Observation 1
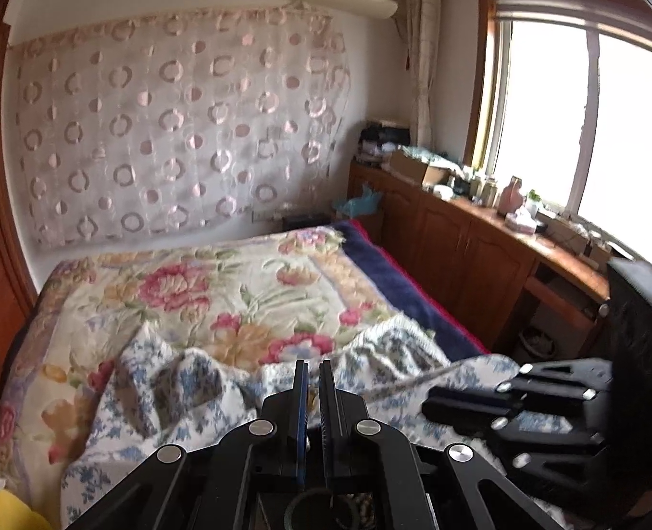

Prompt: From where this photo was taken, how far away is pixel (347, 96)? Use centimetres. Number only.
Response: 190

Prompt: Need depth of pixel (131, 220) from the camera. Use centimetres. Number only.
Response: 161

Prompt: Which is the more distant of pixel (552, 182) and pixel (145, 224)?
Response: pixel (145, 224)

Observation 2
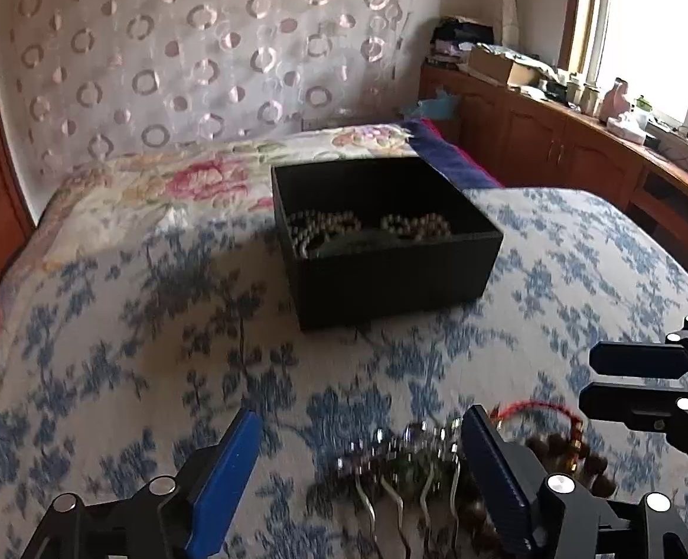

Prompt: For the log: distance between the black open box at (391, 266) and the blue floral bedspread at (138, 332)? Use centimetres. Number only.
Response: 17

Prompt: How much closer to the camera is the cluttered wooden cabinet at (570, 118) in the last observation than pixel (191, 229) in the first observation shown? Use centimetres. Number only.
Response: 69

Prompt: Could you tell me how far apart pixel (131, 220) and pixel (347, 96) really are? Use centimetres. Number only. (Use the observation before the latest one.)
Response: 171

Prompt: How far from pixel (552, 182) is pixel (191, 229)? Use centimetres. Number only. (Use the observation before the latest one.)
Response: 231

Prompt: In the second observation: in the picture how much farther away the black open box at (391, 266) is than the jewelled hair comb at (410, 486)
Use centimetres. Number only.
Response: 6

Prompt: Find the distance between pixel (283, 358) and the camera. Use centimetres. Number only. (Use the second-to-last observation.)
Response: 72

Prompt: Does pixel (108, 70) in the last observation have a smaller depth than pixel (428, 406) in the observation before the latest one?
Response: No

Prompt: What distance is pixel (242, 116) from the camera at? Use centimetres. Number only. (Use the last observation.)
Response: 184

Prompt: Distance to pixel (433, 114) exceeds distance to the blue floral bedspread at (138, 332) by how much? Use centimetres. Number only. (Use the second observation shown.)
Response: 151

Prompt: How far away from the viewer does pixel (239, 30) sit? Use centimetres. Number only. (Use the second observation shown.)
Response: 152

